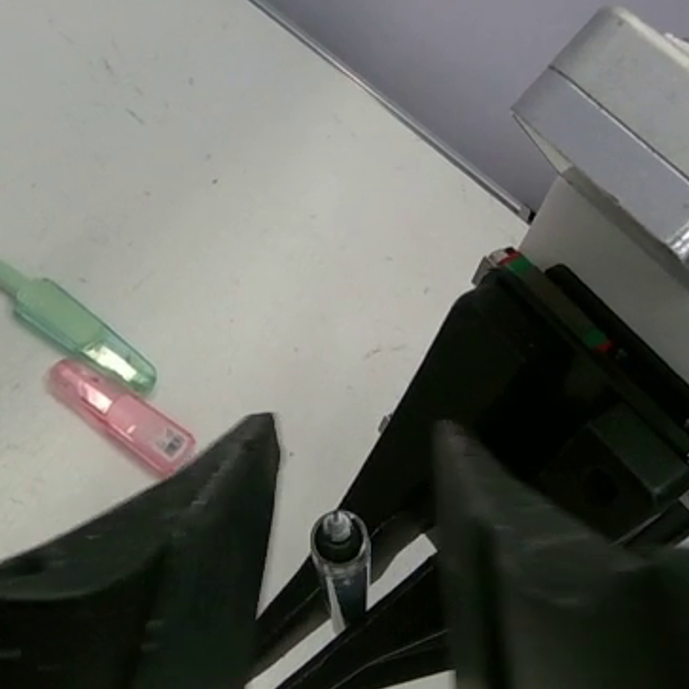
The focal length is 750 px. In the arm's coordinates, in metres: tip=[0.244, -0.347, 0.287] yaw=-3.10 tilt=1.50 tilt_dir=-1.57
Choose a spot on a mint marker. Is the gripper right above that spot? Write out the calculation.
Mint marker: pixel (74, 322)
Going straight down, the gripper lands at: (87, 672)
Offset right in the image ~ -0.048 m
Offset up in the image ~ 0.170 m
Image right, in the arm's axes = (cos(yaw), sin(yaw)) = (cos(-3.10), sin(-3.10)) = (-0.999, -0.042)
Image up, in the arm's axes = (-sin(yaw), cos(yaw)) = (0.042, -0.999)
Move = offset right * image right + offset up * image up = -0.048 * (-0.999, -0.042) + 0.170 * (0.042, -0.999) = (0.055, -0.168) m
Goal = tip + move = (0.244, -0.347) + (0.055, -0.168) = (0.299, -0.515) m
Distance to move = sqrt(0.055**2 + (-0.168)**2) = 0.177 m
Lined up (within 0.02 m)? 0.177 >= 0.02, so no
